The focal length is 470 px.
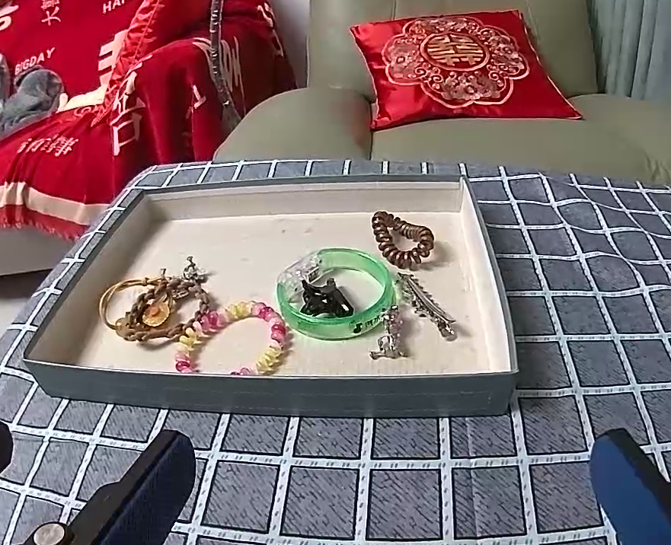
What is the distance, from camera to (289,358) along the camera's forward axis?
27.5 centimetres

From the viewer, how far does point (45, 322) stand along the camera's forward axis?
0.900 ft

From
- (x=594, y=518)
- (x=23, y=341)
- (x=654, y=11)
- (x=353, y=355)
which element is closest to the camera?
(x=594, y=518)

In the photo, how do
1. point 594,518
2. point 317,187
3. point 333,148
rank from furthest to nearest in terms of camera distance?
1. point 333,148
2. point 317,187
3. point 594,518

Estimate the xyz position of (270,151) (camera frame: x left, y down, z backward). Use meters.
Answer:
(0.103, -0.188, -0.708)

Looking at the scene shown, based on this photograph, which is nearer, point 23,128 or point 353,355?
point 353,355

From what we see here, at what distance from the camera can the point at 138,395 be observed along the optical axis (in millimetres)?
248

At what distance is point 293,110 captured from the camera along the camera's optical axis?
0.835 m

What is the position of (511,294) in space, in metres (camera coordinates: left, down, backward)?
(-0.121, 0.015, -0.308)

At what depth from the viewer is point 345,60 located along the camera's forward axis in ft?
3.614

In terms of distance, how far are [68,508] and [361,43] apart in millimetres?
1079

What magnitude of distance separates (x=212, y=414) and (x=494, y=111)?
2.591ft

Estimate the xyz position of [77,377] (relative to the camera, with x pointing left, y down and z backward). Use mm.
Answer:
(155, 59, -244)

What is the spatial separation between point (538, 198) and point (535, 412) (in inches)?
9.81

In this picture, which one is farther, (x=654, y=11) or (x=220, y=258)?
(x=654, y=11)

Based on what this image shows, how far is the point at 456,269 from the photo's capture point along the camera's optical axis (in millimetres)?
332

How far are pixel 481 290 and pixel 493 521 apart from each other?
15.8cm

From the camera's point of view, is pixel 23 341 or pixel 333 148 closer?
pixel 23 341

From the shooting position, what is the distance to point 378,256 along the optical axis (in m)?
0.350

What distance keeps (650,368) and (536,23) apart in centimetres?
112.8

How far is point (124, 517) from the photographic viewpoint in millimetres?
73

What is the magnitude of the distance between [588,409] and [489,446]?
0.209 feet

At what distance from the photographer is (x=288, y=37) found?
1538 millimetres
